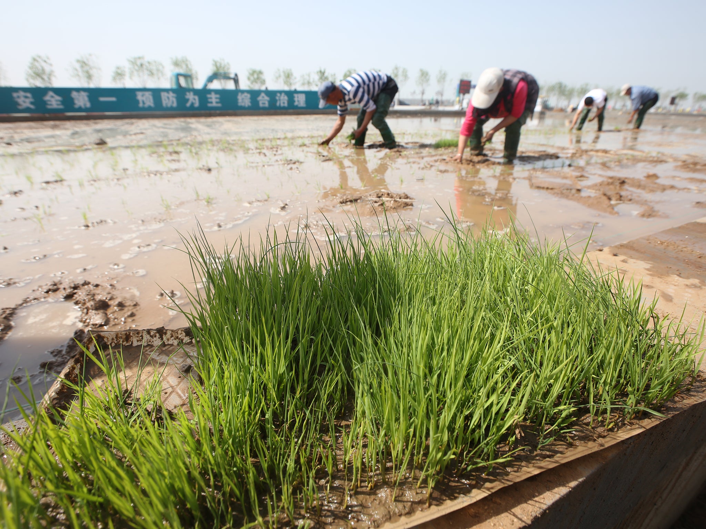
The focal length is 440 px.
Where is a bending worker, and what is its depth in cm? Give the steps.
Pixel: (498, 104)
Endpoints: (460, 161), (522, 71)
Apparent size = √((522 − 460)² + (161 − 71)²) = 109 px
True size ≈ 118.0 cm
Distance = focal length × true size / apparent size = 440 × 118.0 / 109 = 476.3 cm
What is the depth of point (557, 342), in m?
1.67
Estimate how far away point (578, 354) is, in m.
1.67
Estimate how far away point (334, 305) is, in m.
1.80
